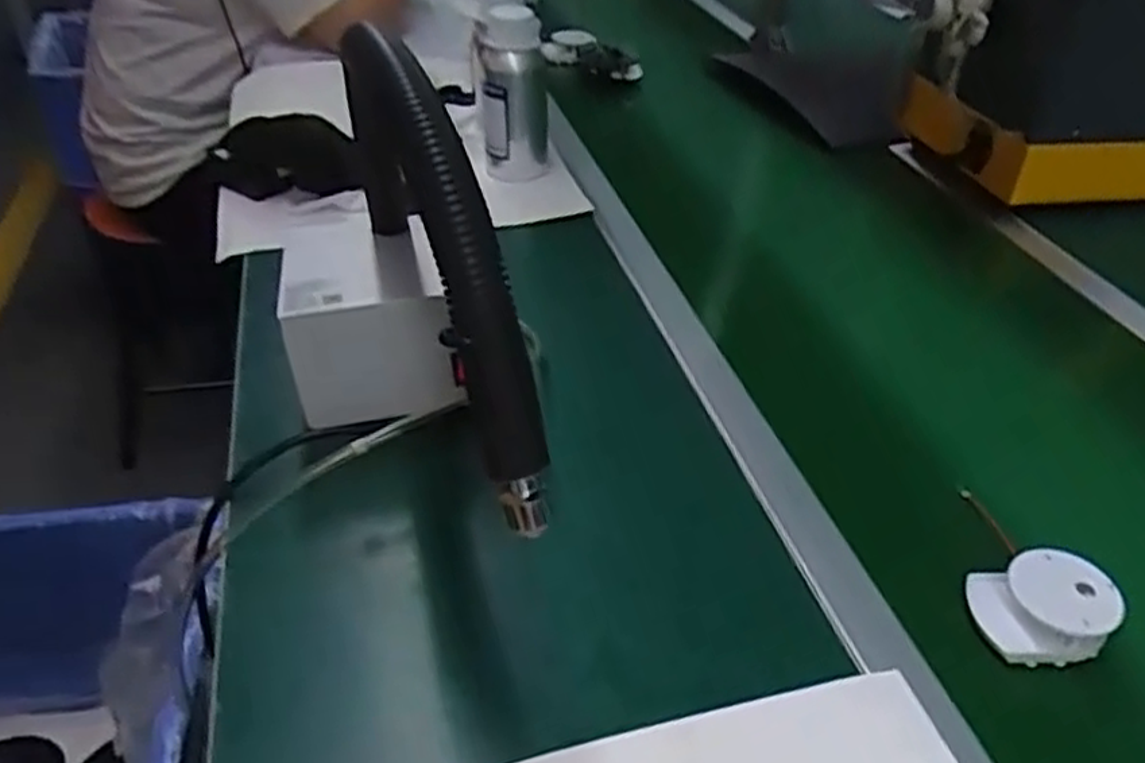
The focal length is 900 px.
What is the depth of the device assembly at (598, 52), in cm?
137.5
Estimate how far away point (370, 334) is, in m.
0.627
